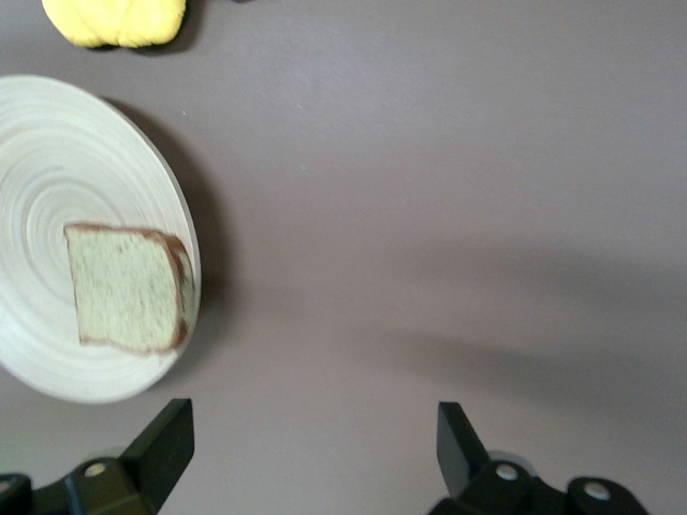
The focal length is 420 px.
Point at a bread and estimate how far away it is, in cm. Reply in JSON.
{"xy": [132, 274], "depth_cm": 34.8}
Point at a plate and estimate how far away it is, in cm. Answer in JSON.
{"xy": [77, 163], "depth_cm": 37.2}
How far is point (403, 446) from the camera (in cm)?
37.3
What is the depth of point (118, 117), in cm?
32.6
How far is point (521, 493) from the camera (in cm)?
9.6
